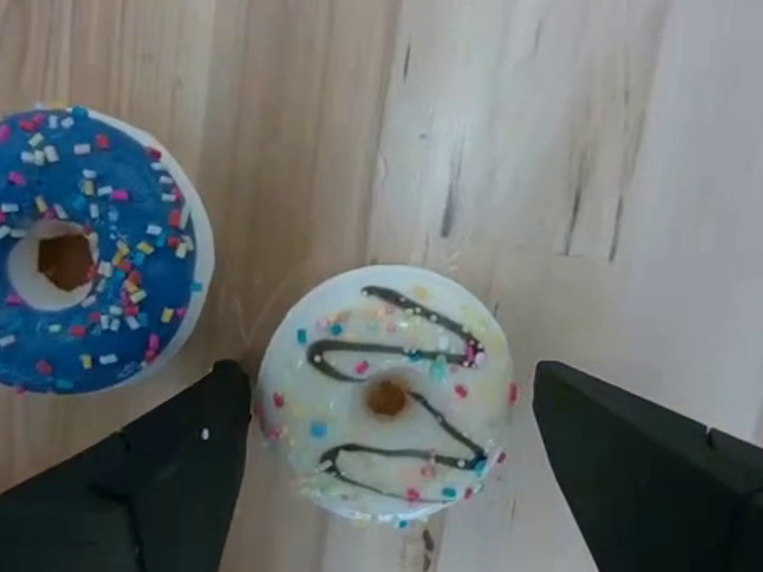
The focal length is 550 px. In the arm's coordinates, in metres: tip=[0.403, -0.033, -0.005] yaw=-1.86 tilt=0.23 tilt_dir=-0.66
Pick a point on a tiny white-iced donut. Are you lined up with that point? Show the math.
Tiny white-iced donut: at (391, 391)
Spot straight below the gripper: (395, 381)
Gap right in the image ≈ -0.002 m
Gap up in the image ≈ 0.001 m
Image right, in the arm's axes = (cos(yaw), sin(yaw)) = (cos(-1.86), sin(-1.86)) = (-0.285, -0.958)
Image up, in the arm's axes = (-sin(yaw), cos(yaw)) = (0.958, -0.285)
Move = gap right · image right + gap up · image up = -0.002 · (-0.285, -0.958) + 0.001 · (0.958, -0.285) = (0.002, 0.002) m
New position = tip + move = (0.403, -0.033) + (0.002, 0.002) = (0.405, -0.031) m
Distance to move = √(0.002² + 0.002²) = 0.003 m
Lined up (within 0.02 m)? 0.003 < 0.02, so yes
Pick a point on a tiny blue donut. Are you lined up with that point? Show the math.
Tiny blue donut: at (51, 176)
Spot straight below the gripper: (395, 381)
Gap right in the image ≈ -0.058 m
Gap up in the image ≈ 0.038 m
Image right, in the arm's axes = (cos(yaw), sin(yaw)) = (cos(-1.86), sin(-1.86)) = (-0.285, -0.958)
Image up, in the arm's axes = (-sin(yaw), cos(yaw)) = (0.958, -0.285)
Move = gap right · image right + gap up · image up = -0.058 · (-0.285, -0.958) + 0.038 · (0.958, -0.285) = (0.053, 0.045) m
New position = tip + move = (0.403, -0.033) + (0.053, 0.045) = (0.456, 0.012) m
Distance to move = √(0.053² + 0.045²) = 0.070 m
Lined up (within 0.02 m)? 0.070 ≥ 0.02, so no
